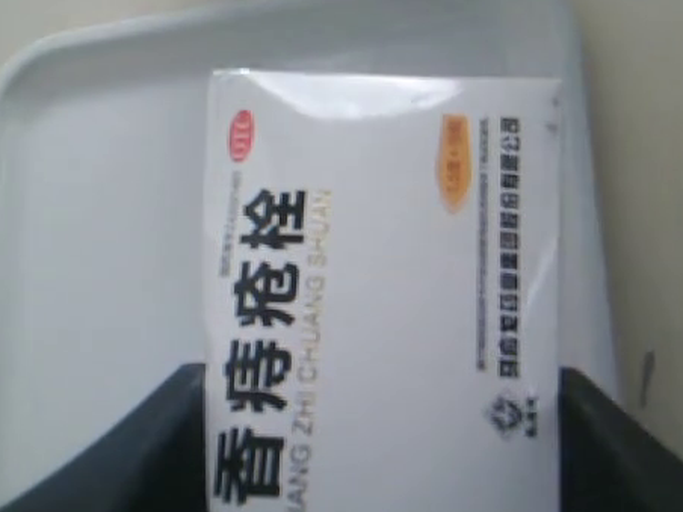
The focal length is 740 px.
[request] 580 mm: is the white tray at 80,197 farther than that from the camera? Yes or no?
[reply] No
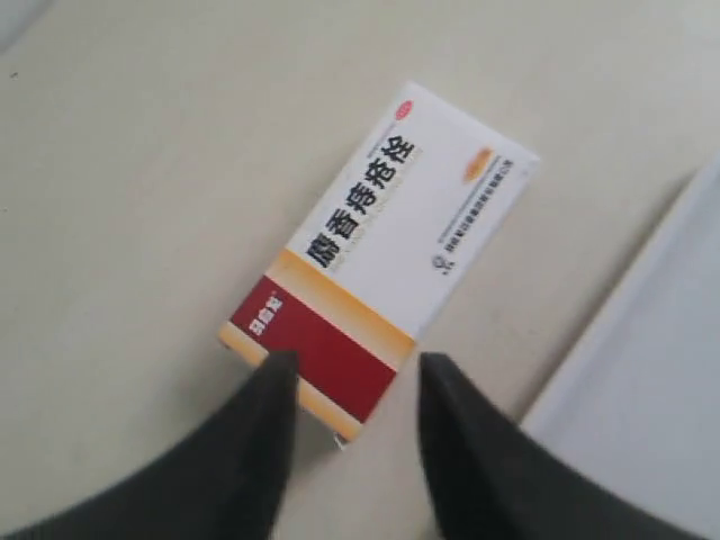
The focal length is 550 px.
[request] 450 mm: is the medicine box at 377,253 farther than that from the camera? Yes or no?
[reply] No
